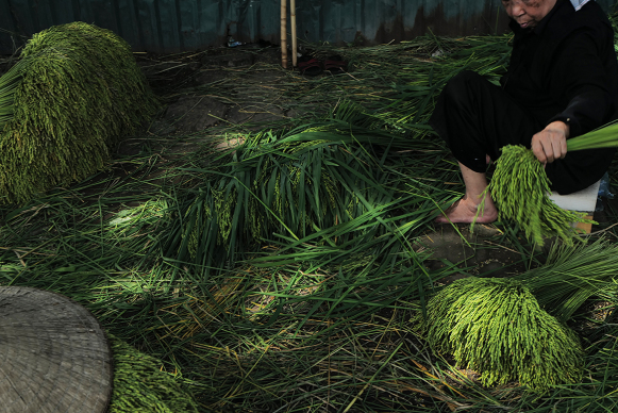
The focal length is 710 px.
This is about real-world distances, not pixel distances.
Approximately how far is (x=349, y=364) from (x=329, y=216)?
0.71 metres

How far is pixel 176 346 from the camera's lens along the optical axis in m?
2.32

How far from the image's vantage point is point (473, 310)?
2050mm

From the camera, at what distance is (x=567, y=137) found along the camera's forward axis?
2156 millimetres

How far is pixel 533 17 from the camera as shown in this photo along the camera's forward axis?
2.44 meters

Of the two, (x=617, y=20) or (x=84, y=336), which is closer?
(x=84, y=336)

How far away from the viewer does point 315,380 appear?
2185 millimetres

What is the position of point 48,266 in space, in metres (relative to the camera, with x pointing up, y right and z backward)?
(-0.23, -0.97, -2.76)

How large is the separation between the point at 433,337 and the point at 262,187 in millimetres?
946

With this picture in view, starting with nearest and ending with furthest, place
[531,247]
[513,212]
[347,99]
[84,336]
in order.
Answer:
[84,336], [513,212], [531,247], [347,99]

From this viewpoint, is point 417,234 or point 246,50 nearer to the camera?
point 417,234

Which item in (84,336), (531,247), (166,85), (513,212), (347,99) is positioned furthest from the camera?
(166,85)

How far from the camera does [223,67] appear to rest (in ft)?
13.3

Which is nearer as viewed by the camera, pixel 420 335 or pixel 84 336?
pixel 84 336

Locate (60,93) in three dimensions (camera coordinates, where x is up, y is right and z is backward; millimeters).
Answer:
(480, -1057, -3199)

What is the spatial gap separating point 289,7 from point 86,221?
1.56 m

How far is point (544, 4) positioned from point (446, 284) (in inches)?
39.4

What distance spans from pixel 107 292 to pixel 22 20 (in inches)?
92.0

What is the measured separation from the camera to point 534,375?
6.48ft

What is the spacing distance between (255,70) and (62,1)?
3.91 ft

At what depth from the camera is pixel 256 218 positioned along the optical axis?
275 cm

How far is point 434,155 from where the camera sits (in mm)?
3028

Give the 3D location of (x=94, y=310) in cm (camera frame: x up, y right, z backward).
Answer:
(-36, -73, -251)
